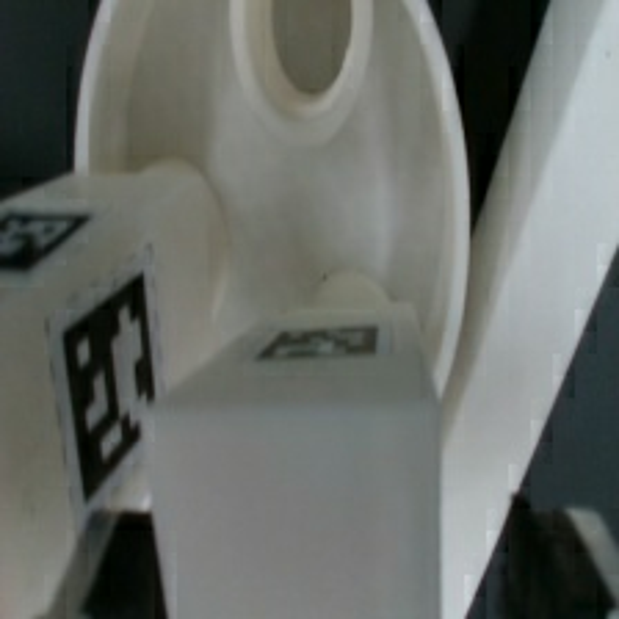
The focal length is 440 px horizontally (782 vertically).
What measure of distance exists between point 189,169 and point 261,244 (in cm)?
2.4

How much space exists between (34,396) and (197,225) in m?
0.046

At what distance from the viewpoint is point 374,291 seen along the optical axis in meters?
0.126

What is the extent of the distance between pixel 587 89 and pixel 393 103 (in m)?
0.043

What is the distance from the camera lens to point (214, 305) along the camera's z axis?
0.126m

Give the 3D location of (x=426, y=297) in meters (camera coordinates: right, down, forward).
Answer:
(0.031, -0.001, 0.120)

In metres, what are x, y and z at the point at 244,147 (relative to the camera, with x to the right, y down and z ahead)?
(-0.020, -0.025, 0.126)

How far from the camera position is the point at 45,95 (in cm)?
14.0

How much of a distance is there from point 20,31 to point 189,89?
6.0 centimetres

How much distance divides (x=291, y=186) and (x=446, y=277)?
0.046 m

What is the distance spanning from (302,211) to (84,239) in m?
0.060

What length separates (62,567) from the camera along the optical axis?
78mm

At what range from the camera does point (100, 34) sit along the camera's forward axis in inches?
4.12

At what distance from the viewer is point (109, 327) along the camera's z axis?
0.288ft

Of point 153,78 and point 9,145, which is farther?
point 9,145

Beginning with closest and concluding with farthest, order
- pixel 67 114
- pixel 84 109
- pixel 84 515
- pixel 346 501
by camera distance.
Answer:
pixel 346 501 → pixel 84 515 → pixel 84 109 → pixel 67 114

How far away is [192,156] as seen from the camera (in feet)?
0.421

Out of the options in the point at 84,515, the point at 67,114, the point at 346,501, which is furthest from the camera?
the point at 67,114

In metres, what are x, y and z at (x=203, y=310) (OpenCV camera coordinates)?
(-0.029, 0.001, 0.114)

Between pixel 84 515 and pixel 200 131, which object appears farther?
pixel 200 131

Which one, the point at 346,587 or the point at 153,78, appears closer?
the point at 346,587

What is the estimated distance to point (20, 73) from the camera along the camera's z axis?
0.140 meters

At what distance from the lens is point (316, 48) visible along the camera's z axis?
0.118m
